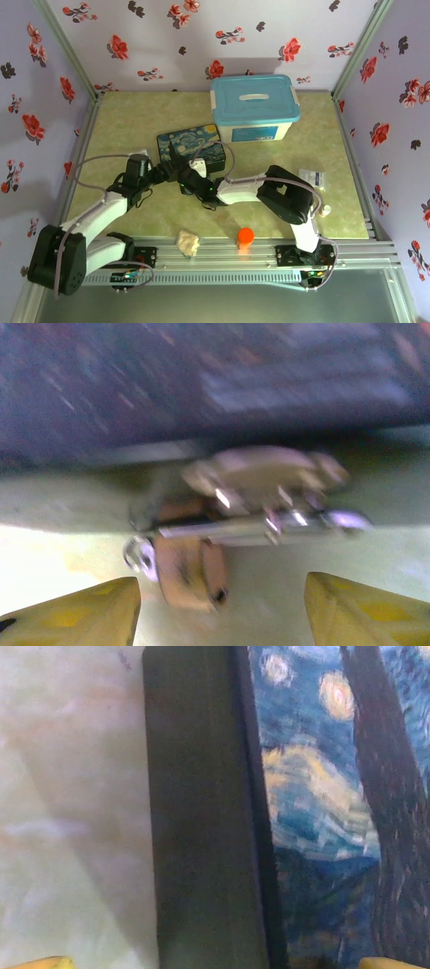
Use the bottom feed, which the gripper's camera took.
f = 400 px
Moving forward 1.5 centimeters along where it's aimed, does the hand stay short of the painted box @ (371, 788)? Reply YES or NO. YES
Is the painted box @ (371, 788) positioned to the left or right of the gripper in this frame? Hmm, right.
